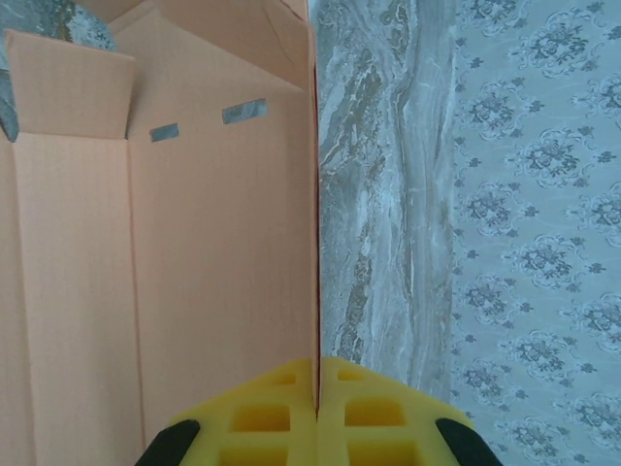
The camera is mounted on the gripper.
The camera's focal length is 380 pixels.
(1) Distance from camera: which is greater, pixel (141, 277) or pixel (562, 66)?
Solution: pixel (562, 66)
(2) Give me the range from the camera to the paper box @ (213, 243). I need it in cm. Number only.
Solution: 14.2
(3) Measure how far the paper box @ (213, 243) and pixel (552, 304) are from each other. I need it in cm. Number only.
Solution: 43.6
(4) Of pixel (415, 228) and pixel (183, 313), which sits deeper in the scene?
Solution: pixel (415, 228)
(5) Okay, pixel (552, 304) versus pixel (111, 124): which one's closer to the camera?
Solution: pixel (111, 124)
